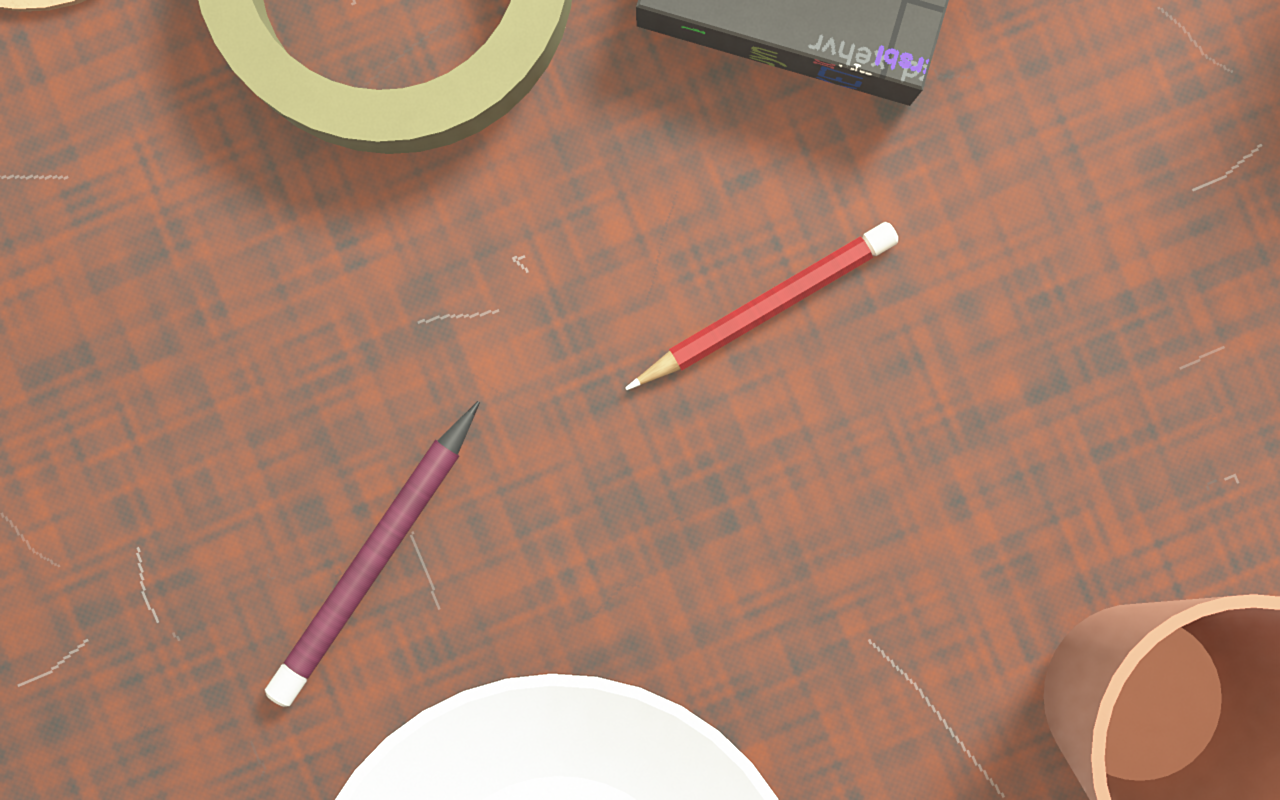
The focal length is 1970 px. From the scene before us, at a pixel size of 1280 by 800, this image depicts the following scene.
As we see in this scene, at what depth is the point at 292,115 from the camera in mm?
539

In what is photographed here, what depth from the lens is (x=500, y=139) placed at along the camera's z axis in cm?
56.3

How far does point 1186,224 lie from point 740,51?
137mm

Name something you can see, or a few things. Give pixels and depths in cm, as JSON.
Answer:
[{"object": "pencil", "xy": [771, 303], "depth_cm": 55.5}]

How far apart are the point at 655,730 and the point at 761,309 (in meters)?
0.121

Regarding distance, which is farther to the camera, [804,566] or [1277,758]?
[804,566]

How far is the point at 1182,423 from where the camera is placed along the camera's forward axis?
22.09 inches

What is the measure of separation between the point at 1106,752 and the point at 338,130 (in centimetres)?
27.6

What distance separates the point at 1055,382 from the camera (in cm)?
56.1

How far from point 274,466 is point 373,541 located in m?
0.037

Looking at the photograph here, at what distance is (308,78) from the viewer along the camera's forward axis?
21.22 inches

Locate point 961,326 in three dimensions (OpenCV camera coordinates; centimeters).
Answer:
(9.2, -2.1, 56.2)

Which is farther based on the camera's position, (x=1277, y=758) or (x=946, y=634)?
(x=946, y=634)

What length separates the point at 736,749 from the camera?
535 mm

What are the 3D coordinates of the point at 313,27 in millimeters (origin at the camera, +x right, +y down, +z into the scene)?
(-94, -107, 563)

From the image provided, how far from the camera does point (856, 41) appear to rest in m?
0.536

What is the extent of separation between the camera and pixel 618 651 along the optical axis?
560mm

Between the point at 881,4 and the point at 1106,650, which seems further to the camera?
the point at 881,4
